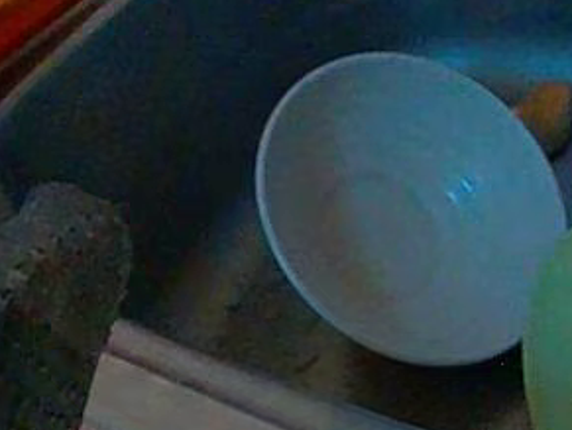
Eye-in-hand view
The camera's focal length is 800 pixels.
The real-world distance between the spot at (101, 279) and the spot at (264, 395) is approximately 9 cm.
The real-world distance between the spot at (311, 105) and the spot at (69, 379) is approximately 31 cm.
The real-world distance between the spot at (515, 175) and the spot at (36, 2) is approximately 26 cm.
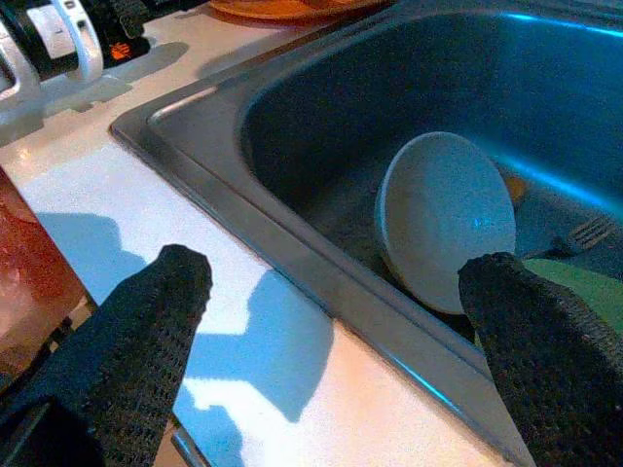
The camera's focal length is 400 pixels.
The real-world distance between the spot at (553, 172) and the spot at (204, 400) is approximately 44 cm.
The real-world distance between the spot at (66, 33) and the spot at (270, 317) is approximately 24 cm.
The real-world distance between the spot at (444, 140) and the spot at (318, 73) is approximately 13 cm.
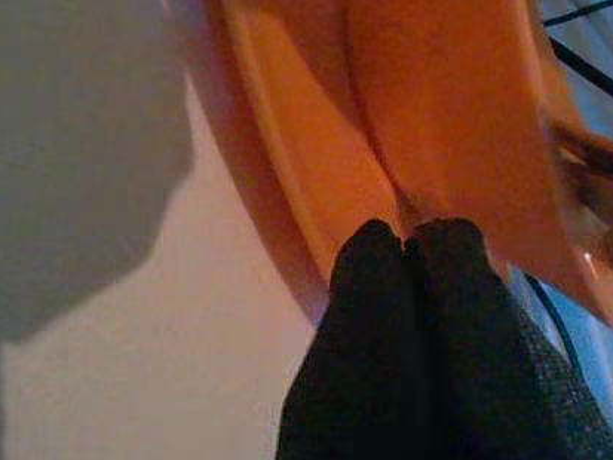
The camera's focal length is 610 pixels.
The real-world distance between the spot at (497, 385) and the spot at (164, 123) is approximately 8 cm.
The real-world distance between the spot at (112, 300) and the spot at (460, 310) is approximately 6 cm.
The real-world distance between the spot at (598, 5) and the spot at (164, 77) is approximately 31 cm.
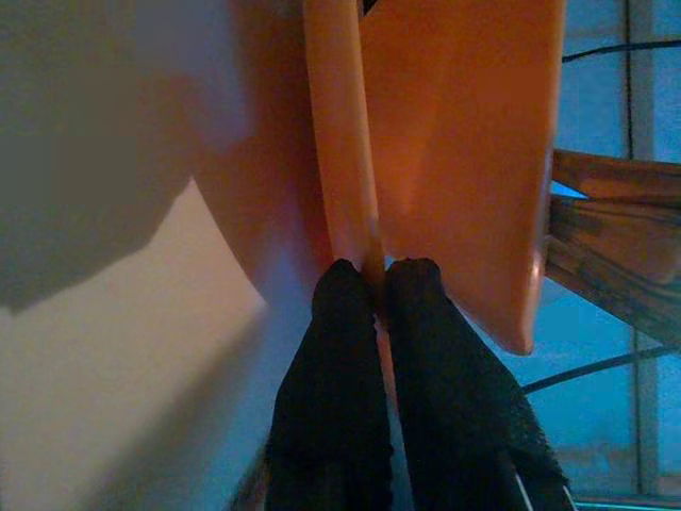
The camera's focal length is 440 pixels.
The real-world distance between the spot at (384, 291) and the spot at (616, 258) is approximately 9 cm.
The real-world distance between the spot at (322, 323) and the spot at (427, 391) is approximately 2 cm.
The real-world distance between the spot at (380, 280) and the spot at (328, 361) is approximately 3 cm.
